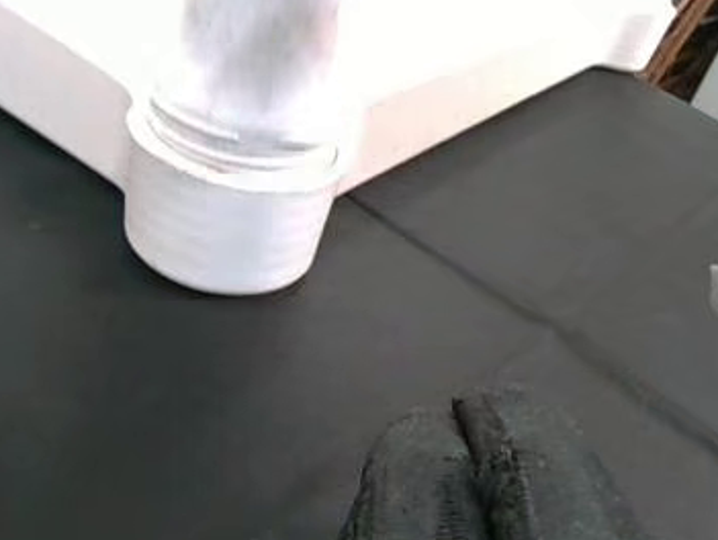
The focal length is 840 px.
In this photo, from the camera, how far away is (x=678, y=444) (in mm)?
265

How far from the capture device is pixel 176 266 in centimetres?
24.5

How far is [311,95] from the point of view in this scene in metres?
0.228

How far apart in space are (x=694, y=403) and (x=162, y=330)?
18.3 centimetres

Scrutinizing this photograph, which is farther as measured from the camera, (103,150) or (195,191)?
(103,150)

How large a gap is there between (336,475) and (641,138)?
0.355 m

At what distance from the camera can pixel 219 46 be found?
218 millimetres

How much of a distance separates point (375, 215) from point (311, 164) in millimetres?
91

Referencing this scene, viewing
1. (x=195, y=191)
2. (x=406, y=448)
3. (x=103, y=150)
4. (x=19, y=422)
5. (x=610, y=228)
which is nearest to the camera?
(x=406, y=448)

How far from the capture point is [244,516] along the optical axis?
19.0cm

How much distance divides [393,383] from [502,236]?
0.389 feet

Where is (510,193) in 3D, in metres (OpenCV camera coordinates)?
(0.069, -0.034, 0.379)

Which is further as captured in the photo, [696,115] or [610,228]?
[696,115]

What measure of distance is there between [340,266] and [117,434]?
110 mm

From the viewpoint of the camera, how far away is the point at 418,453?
0.076 meters

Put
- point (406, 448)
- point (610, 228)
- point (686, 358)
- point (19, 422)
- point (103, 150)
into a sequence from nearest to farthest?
point (406, 448) < point (19, 422) < point (103, 150) < point (686, 358) < point (610, 228)

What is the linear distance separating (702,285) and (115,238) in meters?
0.246

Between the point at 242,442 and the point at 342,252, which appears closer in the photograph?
the point at 242,442

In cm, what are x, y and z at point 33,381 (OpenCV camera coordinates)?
(-7.9, 2.7, 20.5)

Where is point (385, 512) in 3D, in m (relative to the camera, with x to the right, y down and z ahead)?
(0.002, 0.020, 0.069)

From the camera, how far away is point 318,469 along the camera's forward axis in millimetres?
207

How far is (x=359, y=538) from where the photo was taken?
0.225 ft

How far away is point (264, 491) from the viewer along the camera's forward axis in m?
0.197
